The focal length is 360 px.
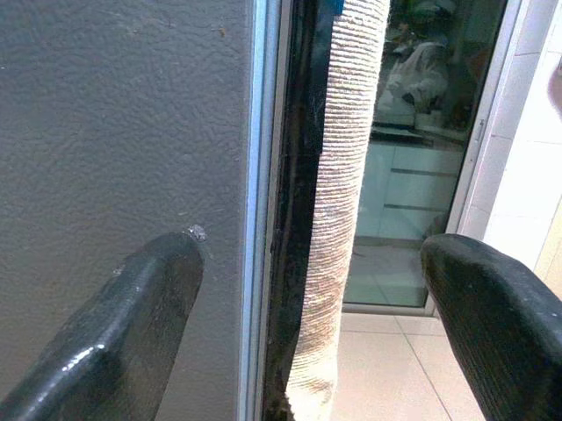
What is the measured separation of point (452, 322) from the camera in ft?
0.271

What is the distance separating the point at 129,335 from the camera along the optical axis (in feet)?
0.200

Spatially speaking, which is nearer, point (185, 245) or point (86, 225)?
point (185, 245)

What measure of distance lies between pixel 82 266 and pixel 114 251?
0.015 meters

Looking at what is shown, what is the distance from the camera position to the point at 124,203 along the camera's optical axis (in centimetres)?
11.9

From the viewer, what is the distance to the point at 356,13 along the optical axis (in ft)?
0.351

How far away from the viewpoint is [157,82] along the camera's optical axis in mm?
107

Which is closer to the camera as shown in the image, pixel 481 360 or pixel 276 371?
pixel 481 360

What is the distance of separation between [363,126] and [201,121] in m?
0.056

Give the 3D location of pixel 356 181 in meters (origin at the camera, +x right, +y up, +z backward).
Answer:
(0.028, 0.011, -0.138)

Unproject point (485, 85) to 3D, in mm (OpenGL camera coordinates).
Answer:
(668, 414, -1175)

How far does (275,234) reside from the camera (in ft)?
0.432

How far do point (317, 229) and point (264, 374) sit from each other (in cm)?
7.3

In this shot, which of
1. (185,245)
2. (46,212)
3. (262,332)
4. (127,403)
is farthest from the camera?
(262,332)

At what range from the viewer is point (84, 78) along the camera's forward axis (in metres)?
0.105

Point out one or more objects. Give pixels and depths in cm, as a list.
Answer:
- cloth (338, 219): 13.5 cm

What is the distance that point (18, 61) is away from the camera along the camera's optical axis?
102 mm

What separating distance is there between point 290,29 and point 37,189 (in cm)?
9.5
